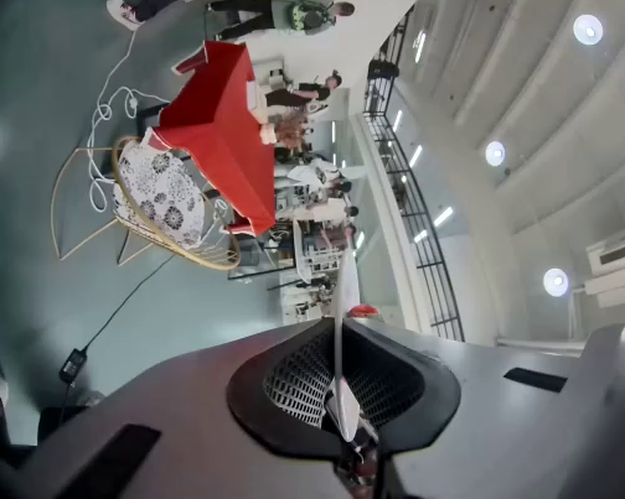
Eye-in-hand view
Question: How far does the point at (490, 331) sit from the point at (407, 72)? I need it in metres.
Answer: 7.58 metres

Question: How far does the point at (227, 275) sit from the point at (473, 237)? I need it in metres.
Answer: 4.93 metres

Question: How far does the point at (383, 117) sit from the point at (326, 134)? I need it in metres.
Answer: 1.93 metres

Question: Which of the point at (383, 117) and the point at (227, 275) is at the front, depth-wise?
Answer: The point at (227, 275)

